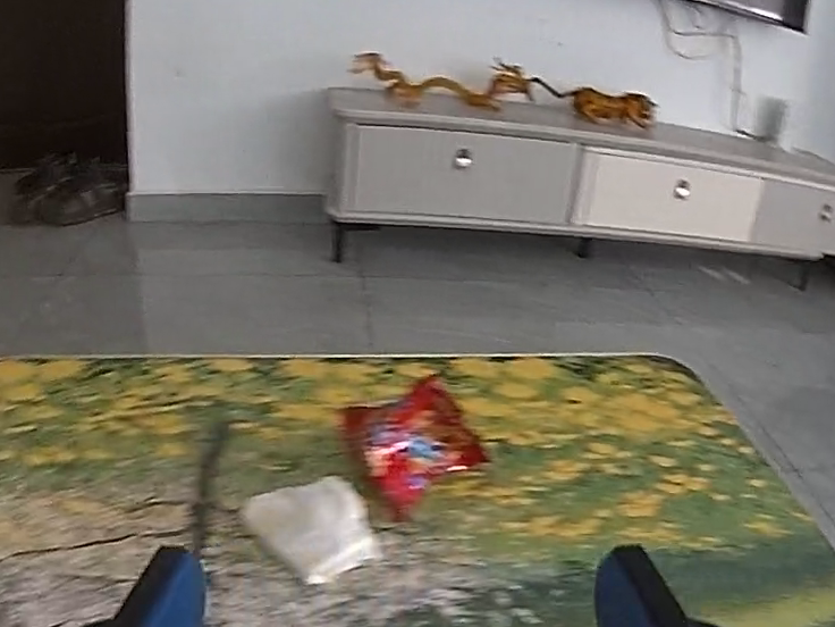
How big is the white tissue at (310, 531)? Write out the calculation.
True size ≈ 5.7 cm
Endpoints: (267, 547), (367, 512)
Size in pixels = √((367 - 267)² + (547 - 512)²) = 106 px
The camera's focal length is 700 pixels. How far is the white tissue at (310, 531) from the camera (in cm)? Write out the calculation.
Depth = focal length × true size / size in pixels = 700 × 5.7 / 106 = 37.6 cm
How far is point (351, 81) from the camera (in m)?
1.84
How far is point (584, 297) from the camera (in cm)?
178.6
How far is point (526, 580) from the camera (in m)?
0.36
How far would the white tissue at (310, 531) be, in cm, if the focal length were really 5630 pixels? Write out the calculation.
Depth = focal length × true size / size in pixels = 5630 × 5.7 / 106 = 302.7 cm
